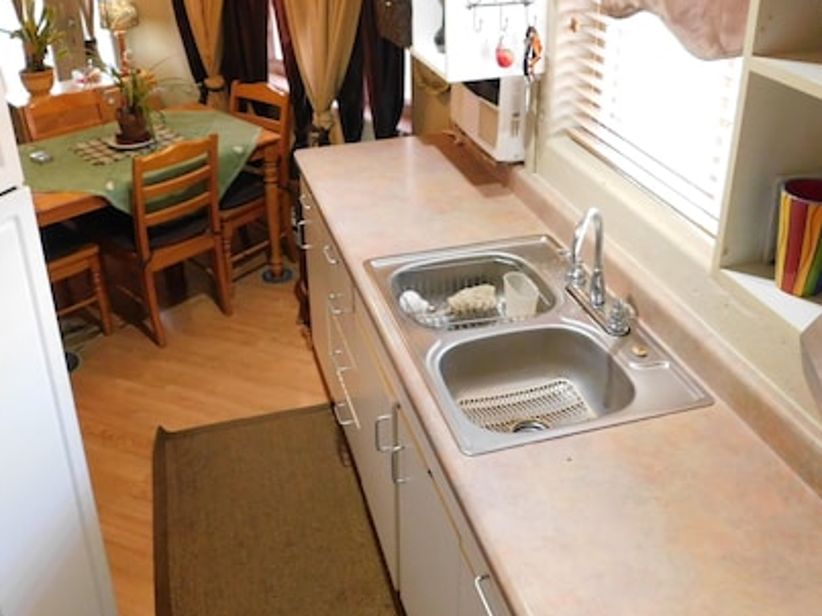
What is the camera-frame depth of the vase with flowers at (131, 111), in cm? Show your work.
Edges: (134, 67), (133, 146)
Real size across the view ≈ 34.3 cm
Apparent size = sqrt((134 - 133)^2 + (146 - 67)^2) = 79 px
Focal length ≈ 800 px
Depth = focal length * real size / apparent size = 800 * 34.3 / 79 = 347.3 cm
